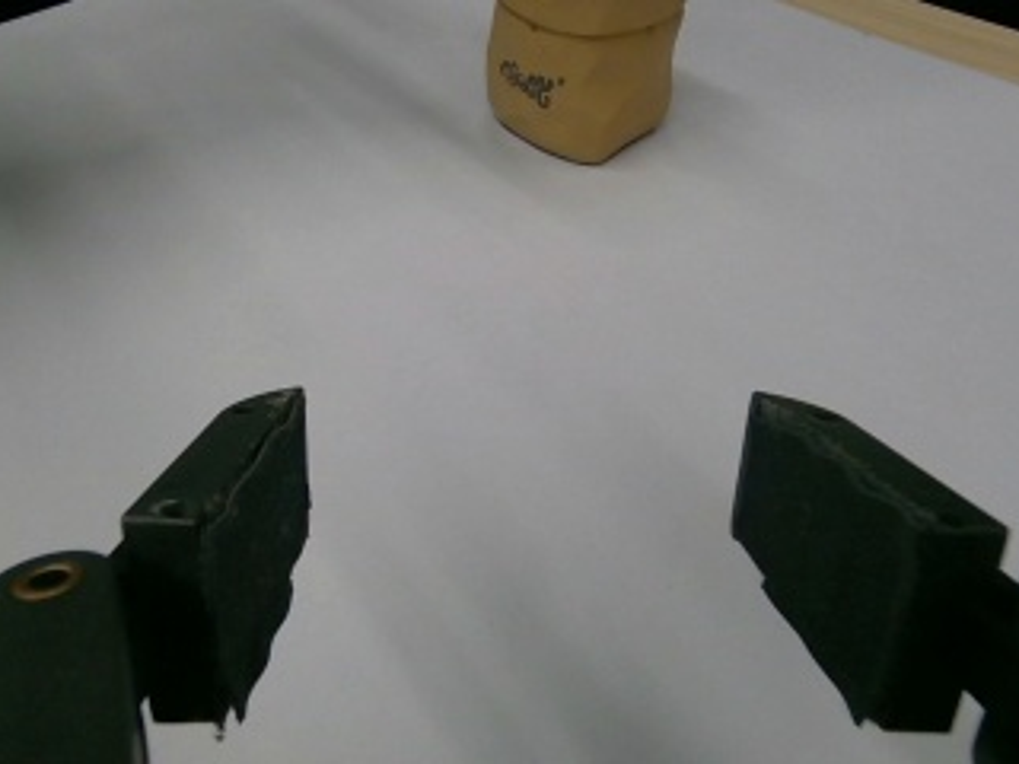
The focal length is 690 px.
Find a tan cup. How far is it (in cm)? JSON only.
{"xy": [581, 52], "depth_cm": 27.1}
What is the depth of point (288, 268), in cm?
28.6
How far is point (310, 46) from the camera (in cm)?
41.1
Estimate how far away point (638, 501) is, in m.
0.205
